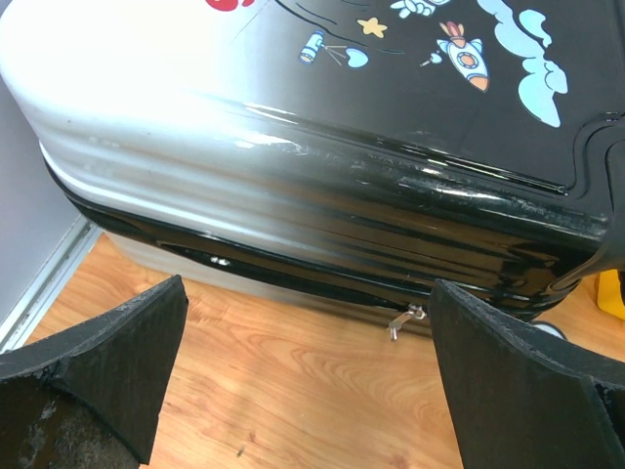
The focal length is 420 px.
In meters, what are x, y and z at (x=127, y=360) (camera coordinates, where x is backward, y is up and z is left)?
(-0.100, -0.030, 0.044)

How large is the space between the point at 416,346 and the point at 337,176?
26.3cm

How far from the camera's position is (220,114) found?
0.210 m

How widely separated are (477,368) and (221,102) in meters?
0.171

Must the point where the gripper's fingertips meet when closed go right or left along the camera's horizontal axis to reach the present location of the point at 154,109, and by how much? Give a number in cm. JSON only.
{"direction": "left", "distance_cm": 7.6}

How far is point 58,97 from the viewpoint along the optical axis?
0.686 ft

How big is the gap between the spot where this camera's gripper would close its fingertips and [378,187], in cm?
8.1

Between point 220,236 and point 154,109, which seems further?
point 220,236

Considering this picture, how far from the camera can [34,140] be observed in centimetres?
36.0

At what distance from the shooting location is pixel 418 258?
256mm

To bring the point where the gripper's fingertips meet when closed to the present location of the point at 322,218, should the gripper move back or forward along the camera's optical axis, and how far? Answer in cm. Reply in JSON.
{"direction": "forward", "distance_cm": 8.6}

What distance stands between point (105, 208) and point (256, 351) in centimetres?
19.2

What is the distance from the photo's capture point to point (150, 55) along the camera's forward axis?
22.0 cm

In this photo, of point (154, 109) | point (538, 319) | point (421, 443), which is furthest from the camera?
point (538, 319)

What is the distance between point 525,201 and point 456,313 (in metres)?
0.119

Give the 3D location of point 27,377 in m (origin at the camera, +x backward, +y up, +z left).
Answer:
(-0.065, -0.022, 0.045)

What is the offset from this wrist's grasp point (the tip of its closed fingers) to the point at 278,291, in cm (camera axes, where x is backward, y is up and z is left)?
(-23.9, -3.4, 2.9)

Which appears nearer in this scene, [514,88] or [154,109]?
[154,109]

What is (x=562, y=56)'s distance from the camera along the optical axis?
26.8 centimetres

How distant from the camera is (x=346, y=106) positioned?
22.4cm

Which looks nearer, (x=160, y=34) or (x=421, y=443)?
(x=160, y=34)

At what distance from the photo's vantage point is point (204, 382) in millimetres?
372

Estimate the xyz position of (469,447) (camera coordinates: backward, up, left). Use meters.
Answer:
(-0.113, -0.058, -0.042)

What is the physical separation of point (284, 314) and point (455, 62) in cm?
26.3

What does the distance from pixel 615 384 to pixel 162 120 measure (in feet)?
0.663

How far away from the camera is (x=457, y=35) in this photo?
26.4cm

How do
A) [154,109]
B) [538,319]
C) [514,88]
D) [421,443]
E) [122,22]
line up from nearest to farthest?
[154,109] < [122,22] < [514,88] < [421,443] < [538,319]
